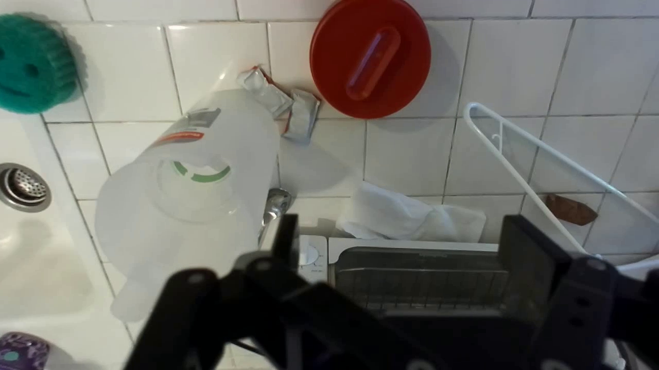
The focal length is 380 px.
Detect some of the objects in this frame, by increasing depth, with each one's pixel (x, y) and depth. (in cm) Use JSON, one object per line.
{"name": "red plastic lid", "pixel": [369, 59], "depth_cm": 35.9}
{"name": "green smiley sponge", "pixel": [38, 73], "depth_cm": 40.5}
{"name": "translucent plastic pitcher", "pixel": [195, 197], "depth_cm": 42.5}
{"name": "small foil packet", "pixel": [254, 80], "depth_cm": 43.2}
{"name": "small foil packet", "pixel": [305, 106], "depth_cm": 44.5}
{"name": "metal spoon", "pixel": [278, 201], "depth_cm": 50.4}
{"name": "white paper towel", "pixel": [373, 212], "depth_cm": 51.4}
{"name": "brown wrapper", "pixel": [575, 212], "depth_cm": 51.8}
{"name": "white sink", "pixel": [44, 276], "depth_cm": 74.4}

